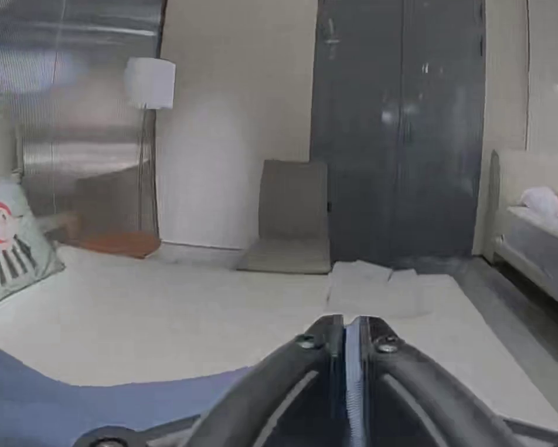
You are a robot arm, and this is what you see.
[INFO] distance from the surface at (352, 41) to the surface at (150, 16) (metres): 1.7
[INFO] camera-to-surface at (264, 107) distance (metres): 2.6
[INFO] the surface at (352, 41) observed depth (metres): 2.3
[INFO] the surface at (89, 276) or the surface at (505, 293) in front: surface at (89, 276)
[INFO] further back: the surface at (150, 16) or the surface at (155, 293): surface at (150, 16)
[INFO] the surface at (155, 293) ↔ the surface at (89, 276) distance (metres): 0.3
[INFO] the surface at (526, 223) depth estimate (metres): 1.9
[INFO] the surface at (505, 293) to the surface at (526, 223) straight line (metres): 0.5
